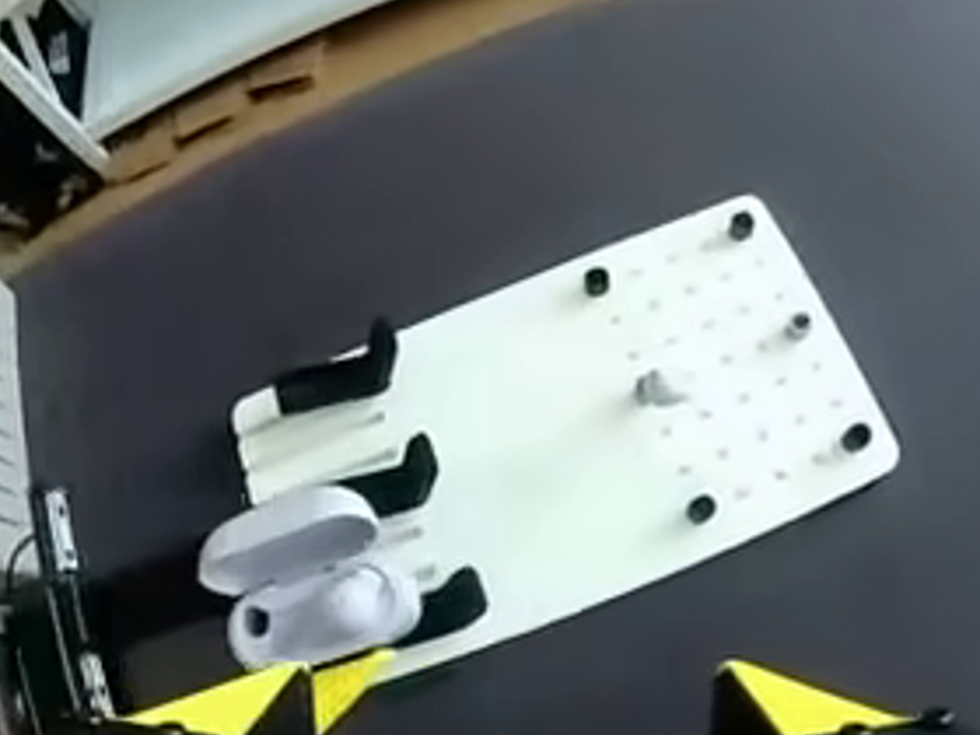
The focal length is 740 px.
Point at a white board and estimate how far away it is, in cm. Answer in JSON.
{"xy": [568, 488], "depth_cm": 33.4}
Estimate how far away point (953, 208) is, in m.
0.358
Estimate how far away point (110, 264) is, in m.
0.422
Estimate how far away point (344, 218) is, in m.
0.403
